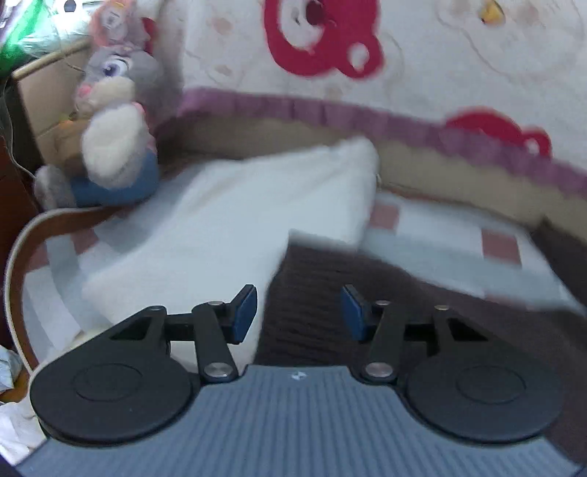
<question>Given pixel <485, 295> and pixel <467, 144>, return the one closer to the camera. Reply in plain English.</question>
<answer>Pretty sure it's pixel <485, 295>.</answer>
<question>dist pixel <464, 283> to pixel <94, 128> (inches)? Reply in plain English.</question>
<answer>22.9 in or so.</answer>
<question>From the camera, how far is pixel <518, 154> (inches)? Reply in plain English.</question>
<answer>The camera is 12.3 in from pixel <518, 154>.</answer>
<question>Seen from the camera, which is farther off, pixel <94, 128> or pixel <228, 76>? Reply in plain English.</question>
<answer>Pixel <228, 76>, I'd say.</answer>
